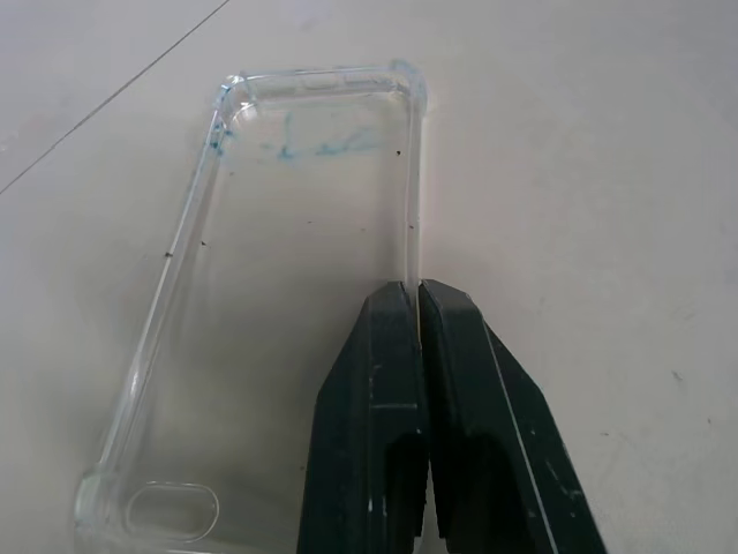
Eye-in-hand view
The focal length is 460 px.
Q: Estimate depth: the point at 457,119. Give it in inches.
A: 5.0 inches
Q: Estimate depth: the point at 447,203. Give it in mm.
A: 115 millimetres
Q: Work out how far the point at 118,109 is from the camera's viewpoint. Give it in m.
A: 0.165 metres
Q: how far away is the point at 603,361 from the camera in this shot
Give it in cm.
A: 9.4 centimetres
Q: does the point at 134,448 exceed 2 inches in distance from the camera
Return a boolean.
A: True
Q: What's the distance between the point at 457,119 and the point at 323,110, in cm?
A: 3.9 centimetres
